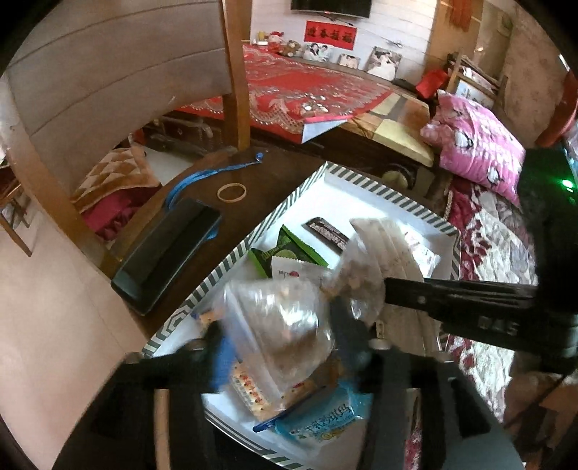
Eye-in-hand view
line length the point at 208,210 to the dark wooden table near 275,170 - 13.5 centimetres
the point at 419,113 to the point at 281,332 dist - 97.5 centimetres
the point at 419,113 depth value - 67.5 centimetres
the point at 281,332/the point at 237,84 farther from lens - the point at 237,84
the point at 430,239 → the point at 294,134 length - 45.3 centimetres
estimated depth of the dark wooden table near 275,170 - 34.5 centimetres
